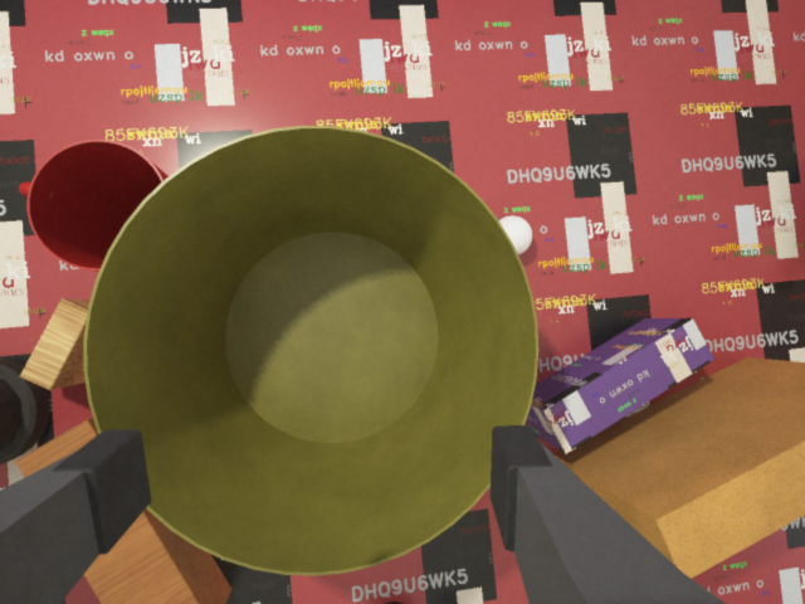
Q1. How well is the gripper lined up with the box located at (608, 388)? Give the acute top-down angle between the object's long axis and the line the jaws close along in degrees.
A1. 28 degrees

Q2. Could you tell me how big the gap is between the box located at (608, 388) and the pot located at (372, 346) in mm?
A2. 68 mm

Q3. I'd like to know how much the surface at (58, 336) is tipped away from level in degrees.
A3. 0 degrees

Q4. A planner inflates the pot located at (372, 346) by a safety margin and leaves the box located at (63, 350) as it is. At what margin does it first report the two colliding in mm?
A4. 77 mm

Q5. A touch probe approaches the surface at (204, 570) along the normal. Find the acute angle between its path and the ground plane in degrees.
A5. 0 degrees

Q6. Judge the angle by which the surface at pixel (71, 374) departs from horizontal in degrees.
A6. 90 degrees

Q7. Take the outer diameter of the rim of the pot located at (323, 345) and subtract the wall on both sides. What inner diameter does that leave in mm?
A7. 248 mm

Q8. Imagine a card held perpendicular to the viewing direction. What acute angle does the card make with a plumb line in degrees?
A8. 83 degrees

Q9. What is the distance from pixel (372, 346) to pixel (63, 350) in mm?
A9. 247 mm

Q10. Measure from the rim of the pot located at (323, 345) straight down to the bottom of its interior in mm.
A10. 167 mm

